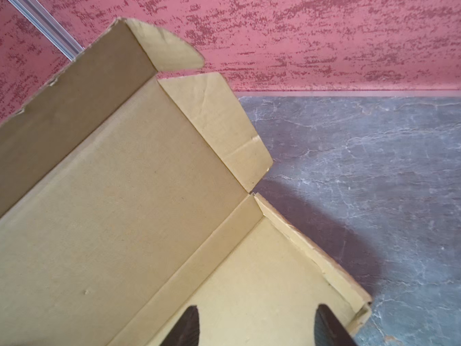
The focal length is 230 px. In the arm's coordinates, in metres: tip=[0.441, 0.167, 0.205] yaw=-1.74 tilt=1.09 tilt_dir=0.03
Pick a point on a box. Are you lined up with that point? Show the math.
Box: at (98, 218)
Where the gripper would land if lowered straight down: (318, 338)
Gap right in the picture ~ -0.140 m
Gap up in the picture ~ 0.077 m
Picture right, in the arm's axes = (cos(yaw), sin(yaw)) = (cos(-1.74), sin(-1.74)) = (-0.168, -0.986)
Picture up, in the arm's axes = (-sin(yaw), cos(yaw)) = (0.986, -0.168)
Move = gap right * picture right + gap up * picture up = -0.140 * (-0.168, -0.986) + 0.077 * (0.986, -0.168) = (0.099, 0.125) m
New position = tip + move = (0.441, 0.167) + (0.099, 0.125) = (0.540, 0.292) m
Distance to move = sqrt(0.099**2 + 0.125**2) = 0.159 m
Lined up (within 0.02 m)? 0.159 >= 0.02, so no
